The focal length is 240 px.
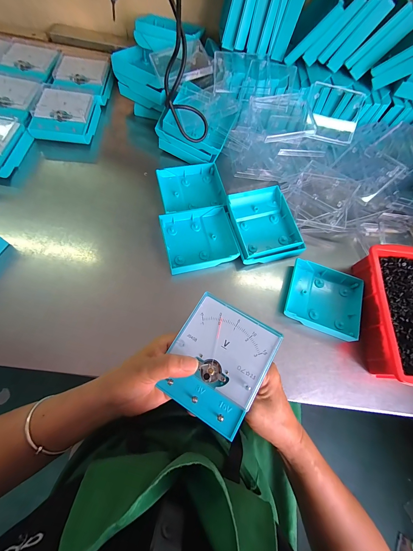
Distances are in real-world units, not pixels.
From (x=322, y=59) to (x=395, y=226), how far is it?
333mm

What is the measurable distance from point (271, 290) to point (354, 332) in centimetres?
13.5

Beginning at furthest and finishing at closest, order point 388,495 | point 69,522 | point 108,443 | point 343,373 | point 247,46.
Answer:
point 388,495, point 247,46, point 108,443, point 343,373, point 69,522

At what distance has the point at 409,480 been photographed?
0.974m

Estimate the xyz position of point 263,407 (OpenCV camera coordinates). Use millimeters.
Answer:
(61, 141, 252)

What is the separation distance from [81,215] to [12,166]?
0.515 feet

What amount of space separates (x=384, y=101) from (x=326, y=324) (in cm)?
43.1

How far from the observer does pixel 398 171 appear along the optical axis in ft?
1.332

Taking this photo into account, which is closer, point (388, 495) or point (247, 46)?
point (247, 46)

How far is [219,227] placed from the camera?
0.413 m

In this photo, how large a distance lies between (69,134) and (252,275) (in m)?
0.421

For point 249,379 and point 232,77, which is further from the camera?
point 232,77

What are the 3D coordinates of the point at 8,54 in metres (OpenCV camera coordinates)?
(-0.407, -0.454, 0.484)

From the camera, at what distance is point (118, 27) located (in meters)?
0.514

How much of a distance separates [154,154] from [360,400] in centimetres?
56.1

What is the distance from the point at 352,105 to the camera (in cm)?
44.1

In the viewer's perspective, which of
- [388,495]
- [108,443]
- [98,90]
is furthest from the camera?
[388,495]

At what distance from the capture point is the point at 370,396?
1.115 ft

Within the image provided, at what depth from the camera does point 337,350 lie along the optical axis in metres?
0.365

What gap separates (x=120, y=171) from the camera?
44.2 cm

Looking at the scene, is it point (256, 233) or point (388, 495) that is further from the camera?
point (388, 495)

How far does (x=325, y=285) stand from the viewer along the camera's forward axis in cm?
39.5

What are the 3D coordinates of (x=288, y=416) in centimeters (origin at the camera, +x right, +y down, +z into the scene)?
(9.0, 15.6, 26.0)
